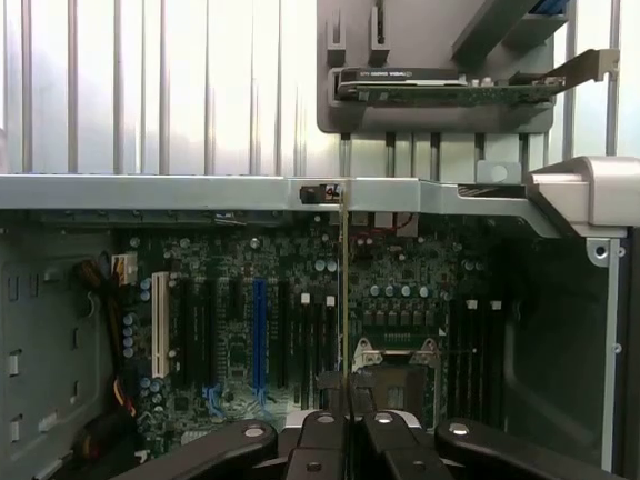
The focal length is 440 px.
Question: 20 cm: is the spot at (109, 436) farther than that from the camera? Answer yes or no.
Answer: Yes.

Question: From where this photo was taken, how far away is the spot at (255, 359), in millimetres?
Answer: The camera is 365 mm from the spot at (255, 359).

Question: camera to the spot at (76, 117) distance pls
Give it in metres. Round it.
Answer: 0.38 m, roughly.

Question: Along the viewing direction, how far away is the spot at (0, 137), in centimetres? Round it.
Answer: 26 cm or so.

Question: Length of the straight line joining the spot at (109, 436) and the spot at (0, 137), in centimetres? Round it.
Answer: It's about 21 cm.

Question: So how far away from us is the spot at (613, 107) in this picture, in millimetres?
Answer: It's about 384 mm away.

